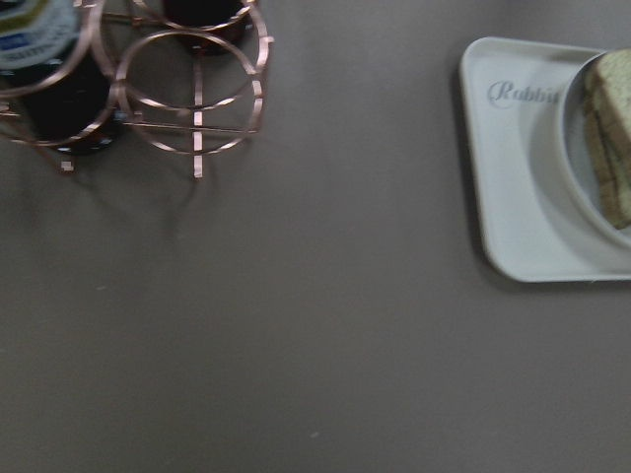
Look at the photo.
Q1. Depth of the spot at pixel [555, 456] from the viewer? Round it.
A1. around 36 cm

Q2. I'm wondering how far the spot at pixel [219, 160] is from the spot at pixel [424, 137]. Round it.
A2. around 18 cm

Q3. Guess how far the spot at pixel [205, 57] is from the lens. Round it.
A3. around 38 cm

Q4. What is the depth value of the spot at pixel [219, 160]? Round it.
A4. around 37 cm

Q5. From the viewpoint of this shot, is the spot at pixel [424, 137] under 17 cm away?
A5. no

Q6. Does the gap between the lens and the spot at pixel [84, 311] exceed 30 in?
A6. no

